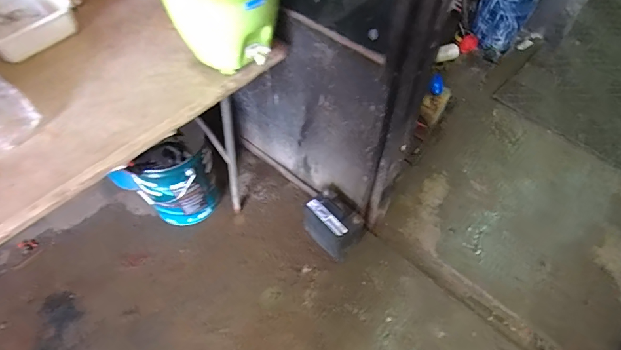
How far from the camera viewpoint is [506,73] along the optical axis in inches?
84.13

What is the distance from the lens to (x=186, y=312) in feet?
4.542

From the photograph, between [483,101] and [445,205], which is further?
[483,101]

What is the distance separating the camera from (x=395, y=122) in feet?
3.534

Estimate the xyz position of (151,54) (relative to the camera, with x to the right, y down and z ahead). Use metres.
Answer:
(-0.447, -0.338, 1.071)

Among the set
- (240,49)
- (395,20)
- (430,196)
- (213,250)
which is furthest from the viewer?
(430,196)

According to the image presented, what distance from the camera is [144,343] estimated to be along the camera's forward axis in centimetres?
132.3

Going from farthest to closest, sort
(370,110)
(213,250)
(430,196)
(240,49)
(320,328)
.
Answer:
(430,196) > (213,250) > (320,328) > (370,110) > (240,49)

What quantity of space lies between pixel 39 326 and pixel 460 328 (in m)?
1.496

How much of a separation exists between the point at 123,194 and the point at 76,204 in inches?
7.19

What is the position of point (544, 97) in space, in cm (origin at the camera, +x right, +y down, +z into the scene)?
(120.3, -39.9, 195.6)

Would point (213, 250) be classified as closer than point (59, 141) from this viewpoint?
No

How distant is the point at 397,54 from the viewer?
86.9 centimetres

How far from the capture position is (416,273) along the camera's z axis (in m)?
1.479

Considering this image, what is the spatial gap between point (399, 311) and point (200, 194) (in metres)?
0.861

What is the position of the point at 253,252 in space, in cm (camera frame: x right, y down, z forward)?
(-22.8, 30.9, 151.5)

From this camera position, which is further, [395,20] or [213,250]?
[213,250]

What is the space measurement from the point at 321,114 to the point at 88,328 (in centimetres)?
111.7

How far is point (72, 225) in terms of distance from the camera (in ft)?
5.166

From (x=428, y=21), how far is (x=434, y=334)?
1.061 m

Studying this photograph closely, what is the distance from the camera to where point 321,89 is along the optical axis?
1.155m

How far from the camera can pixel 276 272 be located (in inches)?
57.63

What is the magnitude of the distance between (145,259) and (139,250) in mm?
48
